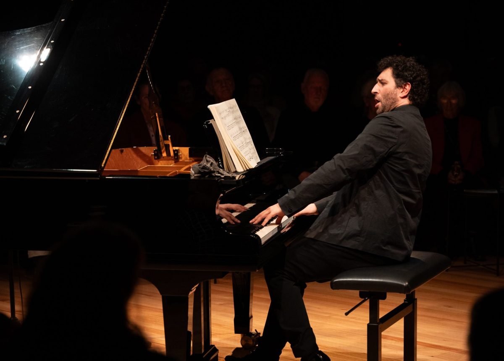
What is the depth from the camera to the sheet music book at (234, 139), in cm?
541.8
